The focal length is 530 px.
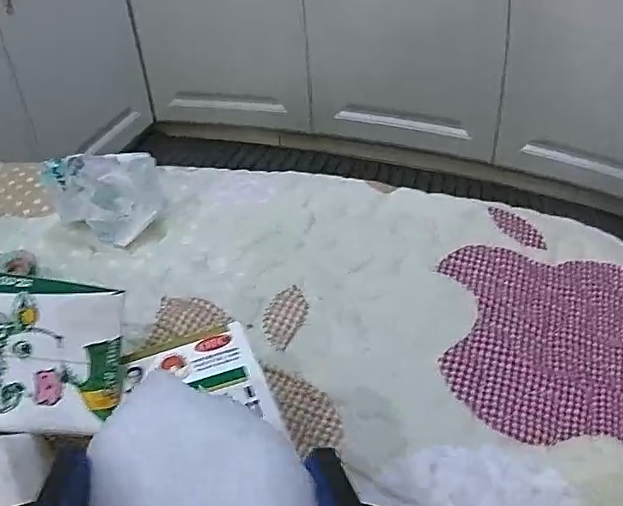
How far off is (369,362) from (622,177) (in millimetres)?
1214

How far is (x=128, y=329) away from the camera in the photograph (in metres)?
0.217

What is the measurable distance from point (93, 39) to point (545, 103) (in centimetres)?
105.2

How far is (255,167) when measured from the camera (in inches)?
52.27

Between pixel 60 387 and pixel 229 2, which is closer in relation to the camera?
pixel 60 387

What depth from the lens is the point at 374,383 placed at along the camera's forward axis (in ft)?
0.649

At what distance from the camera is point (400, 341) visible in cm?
21.5

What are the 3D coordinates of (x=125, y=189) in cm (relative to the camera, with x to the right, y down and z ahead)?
(-9.2, -3.4, 25.5)

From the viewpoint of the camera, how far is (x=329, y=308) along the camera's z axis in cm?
22.9

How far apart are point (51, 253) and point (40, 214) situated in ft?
0.153

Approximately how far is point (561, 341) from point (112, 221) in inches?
8.84

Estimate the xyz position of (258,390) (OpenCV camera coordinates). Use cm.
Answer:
(-1.6, 4.2, 15.9)

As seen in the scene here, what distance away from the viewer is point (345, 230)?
0.887 ft

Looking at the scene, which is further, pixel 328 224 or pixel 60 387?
pixel 328 224

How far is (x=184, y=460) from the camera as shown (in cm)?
10.8

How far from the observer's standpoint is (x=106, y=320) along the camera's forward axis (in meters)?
0.155

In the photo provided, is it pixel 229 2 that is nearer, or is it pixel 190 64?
pixel 229 2
